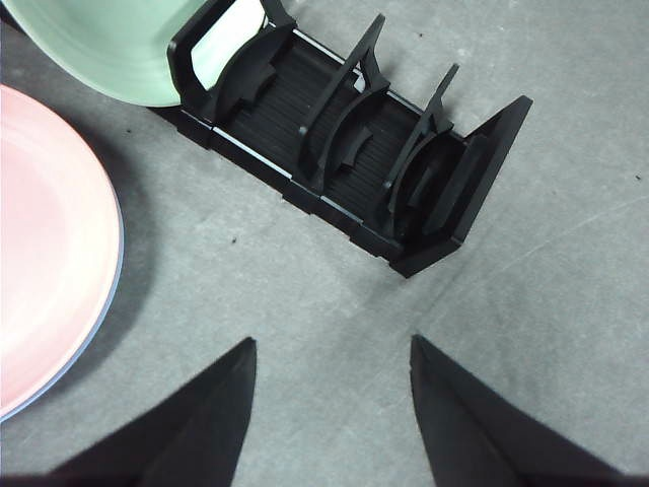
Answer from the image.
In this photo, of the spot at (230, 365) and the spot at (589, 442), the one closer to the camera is the spot at (230, 365).
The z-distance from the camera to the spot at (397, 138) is 34.6 cm.
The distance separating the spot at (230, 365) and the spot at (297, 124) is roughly 25.3 cm.
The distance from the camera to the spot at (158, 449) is 7.2 cm.
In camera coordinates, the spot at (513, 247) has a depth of 34.9 cm.
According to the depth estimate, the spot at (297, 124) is 32.9 cm from the camera.
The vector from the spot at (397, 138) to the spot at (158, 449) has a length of 30.5 cm.
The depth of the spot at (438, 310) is 32.0 cm.
